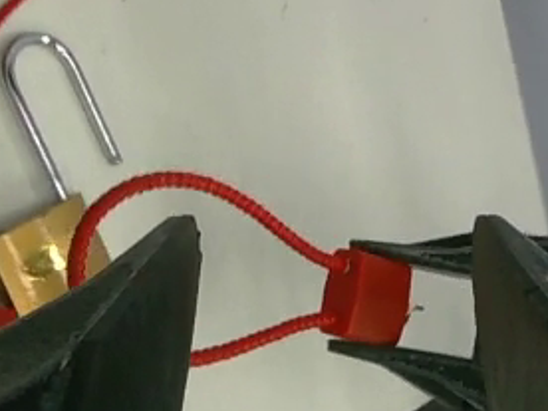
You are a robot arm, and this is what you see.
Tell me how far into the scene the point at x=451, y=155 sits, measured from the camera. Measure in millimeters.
approx. 687mm
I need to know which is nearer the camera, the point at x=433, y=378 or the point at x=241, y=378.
the point at x=433, y=378
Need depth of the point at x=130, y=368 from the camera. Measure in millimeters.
approx. 102mm
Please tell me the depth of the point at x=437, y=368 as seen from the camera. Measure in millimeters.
approx. 301mm
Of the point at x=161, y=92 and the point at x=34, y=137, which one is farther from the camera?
the point at x=161, y=92
